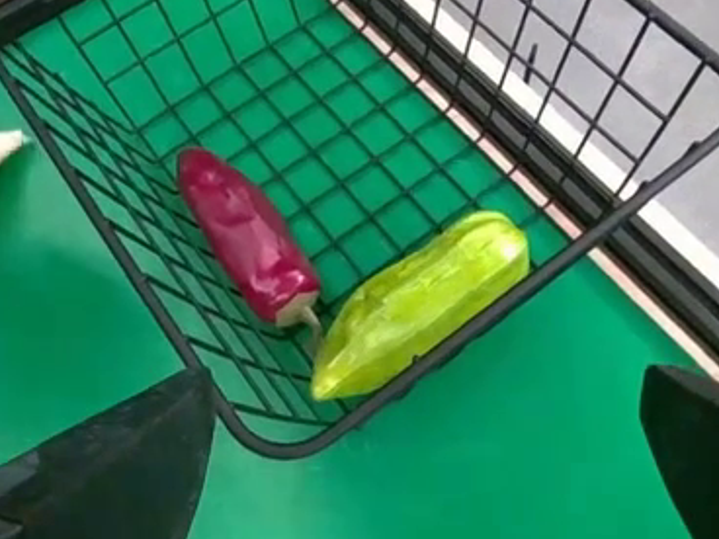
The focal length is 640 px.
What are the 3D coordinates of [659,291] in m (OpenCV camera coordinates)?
(0.158, 0.012, 0.328)

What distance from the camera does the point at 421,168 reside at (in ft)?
1.258

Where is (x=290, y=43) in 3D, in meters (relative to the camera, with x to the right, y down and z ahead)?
(-0.047, -0.152, 0.434)

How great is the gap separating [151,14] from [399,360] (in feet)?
1.053

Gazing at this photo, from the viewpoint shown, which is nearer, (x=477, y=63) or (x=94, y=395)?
(x=94, y=395)

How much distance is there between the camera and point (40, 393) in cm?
34.7

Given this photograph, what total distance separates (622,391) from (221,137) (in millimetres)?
279

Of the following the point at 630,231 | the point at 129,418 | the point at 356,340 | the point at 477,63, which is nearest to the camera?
the point at 129,418

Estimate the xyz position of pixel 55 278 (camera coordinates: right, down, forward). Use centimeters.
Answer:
(-17.8, 0.5, 37.6)

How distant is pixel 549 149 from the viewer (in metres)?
0.363

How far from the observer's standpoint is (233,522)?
1.014 ft

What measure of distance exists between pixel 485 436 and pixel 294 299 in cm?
11.8

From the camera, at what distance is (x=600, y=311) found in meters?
0.335

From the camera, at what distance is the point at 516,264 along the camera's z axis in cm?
29.8

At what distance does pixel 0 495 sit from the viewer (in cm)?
6.3

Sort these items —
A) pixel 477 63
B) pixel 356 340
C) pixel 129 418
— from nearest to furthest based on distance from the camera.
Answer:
1. pixel 129 418
2. pixel 356 340
3. pixel 477 63

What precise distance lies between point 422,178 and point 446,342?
0.187 meters

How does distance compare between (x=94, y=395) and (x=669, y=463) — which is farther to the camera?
(x=94, y=395)

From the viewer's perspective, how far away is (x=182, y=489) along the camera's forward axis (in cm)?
9.2

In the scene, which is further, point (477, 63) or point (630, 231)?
point (477, 63)

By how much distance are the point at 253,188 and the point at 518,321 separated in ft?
0.531

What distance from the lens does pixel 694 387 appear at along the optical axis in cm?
9.2

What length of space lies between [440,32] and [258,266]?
198 mm
